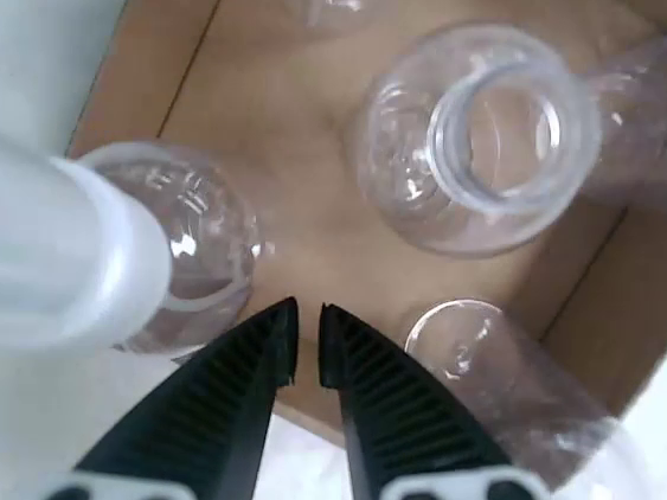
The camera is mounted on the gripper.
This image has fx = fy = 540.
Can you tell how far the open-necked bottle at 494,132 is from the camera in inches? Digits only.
7.6
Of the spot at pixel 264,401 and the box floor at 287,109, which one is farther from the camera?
box floor at 287,109
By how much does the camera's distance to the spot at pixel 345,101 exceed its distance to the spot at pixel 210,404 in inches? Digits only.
3.7
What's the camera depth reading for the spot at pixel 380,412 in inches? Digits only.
3.9
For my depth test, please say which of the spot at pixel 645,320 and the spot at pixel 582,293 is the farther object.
spot at pixel 582,293
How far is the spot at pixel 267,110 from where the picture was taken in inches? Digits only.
7.6
